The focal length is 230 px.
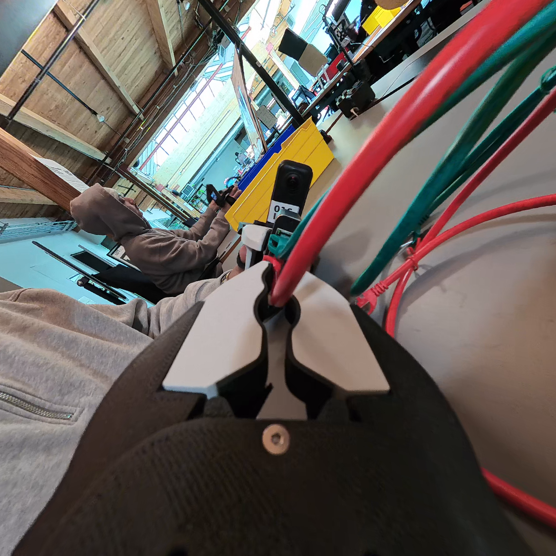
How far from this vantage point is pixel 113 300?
936 millimetres

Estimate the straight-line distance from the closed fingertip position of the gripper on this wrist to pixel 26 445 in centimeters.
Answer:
25.3

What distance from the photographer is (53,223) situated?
4.541 meters

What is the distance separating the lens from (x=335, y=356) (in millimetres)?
74

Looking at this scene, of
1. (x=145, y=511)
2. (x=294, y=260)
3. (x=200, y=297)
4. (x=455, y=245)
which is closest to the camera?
(x=145, y=511)

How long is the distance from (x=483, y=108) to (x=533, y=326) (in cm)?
10.2

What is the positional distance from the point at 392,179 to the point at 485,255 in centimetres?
18.4

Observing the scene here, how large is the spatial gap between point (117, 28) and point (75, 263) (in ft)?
12.765

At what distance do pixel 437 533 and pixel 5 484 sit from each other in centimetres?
27.6

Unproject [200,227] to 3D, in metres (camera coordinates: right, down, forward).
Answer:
(-0.431, -0.281, 1.298)

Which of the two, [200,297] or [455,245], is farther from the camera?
[200,297]

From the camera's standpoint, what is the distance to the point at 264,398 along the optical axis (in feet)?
0.746

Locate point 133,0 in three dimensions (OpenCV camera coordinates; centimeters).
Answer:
(-209.6, -401.7, 338.0)

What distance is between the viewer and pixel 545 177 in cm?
15.2

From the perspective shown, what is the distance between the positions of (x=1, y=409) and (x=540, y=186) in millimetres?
442

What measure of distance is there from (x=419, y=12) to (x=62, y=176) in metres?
2.617

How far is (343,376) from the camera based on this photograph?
68 mm

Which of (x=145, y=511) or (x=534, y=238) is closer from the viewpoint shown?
(x=145, y=511)

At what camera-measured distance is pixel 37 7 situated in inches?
59.11

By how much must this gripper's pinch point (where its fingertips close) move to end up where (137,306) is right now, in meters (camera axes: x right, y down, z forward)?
(-0.253, 0.059, 0.275)

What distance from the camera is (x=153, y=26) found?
4016 millimetres

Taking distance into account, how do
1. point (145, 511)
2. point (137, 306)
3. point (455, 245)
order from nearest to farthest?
point (145, 511) → point (455, 245) → point (137, 306)

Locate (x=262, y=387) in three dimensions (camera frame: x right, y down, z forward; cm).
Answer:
(-0.5, 3.7, 7.9)

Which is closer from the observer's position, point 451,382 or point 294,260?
point 294,260

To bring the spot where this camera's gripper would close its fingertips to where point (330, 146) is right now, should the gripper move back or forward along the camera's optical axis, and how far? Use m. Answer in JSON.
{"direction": "forward", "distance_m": 0.527}

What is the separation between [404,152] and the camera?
316mm

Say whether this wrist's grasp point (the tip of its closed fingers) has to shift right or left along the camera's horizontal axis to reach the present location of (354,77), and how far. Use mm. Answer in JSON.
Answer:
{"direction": "right", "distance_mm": 212}
